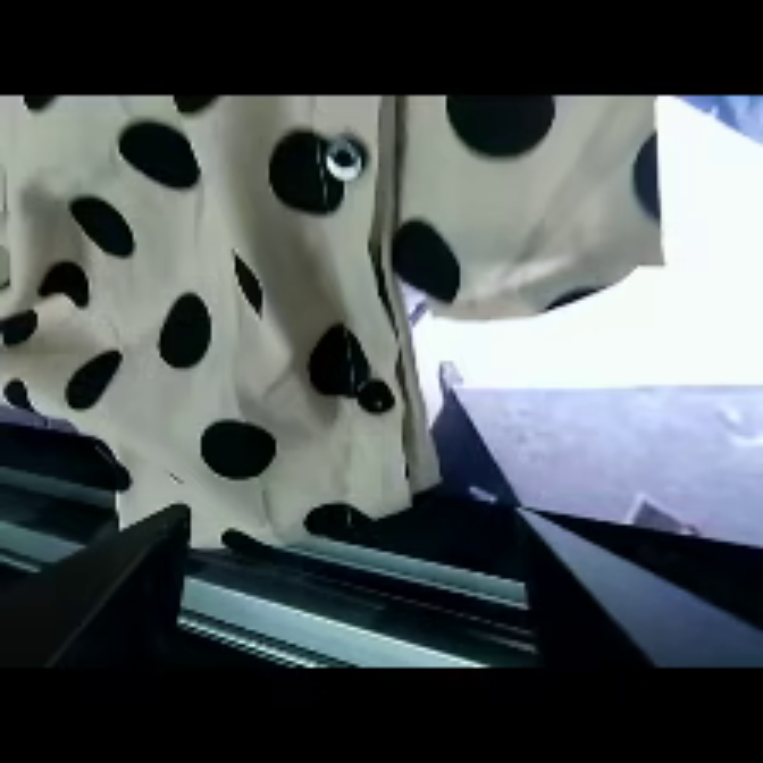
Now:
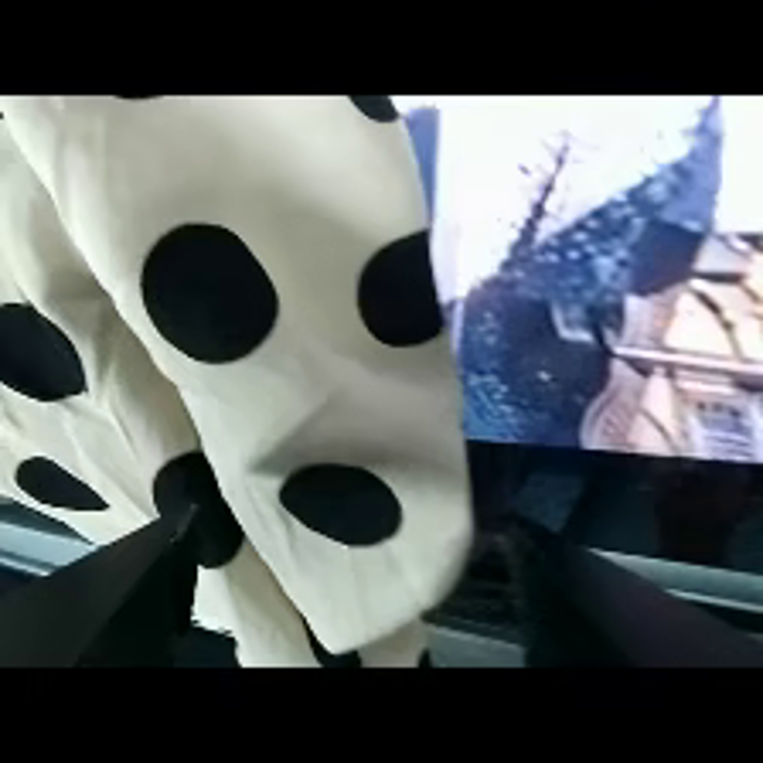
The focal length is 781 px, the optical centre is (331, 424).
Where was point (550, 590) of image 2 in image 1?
on the gripper
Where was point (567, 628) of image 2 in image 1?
on the gripper
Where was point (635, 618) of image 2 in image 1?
on the gripper
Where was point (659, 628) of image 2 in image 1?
on the gripper
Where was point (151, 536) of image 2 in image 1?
on the gripper
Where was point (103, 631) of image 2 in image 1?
on the gripper
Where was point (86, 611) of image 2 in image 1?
on the gripper
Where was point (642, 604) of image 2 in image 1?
on the gripper
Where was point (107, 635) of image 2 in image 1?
on the gripper
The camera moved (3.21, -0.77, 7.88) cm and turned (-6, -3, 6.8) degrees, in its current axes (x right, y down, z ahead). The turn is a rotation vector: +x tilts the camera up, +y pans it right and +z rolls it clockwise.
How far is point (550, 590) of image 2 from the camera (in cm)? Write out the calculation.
Same point in image 1: it moves with the camera, so can't triangulate
Estimated depth ≈ 13.2 cm
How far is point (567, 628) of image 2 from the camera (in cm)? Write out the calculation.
Same point in image 1: it moves with the camera, so can't triangulate
Estimated depth ≈ 12.5 cm
